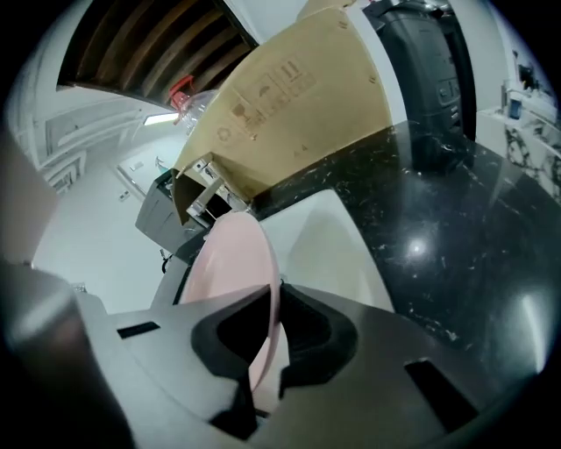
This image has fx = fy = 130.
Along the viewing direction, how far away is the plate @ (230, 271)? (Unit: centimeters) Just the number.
16.6
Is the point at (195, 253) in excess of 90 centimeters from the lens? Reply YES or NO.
NO
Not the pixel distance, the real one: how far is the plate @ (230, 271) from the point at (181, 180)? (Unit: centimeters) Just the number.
40.0
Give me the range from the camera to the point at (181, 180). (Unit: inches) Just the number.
14.8
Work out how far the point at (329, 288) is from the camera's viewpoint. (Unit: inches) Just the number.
4.8
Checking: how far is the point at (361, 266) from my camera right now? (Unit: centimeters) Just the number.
11.4
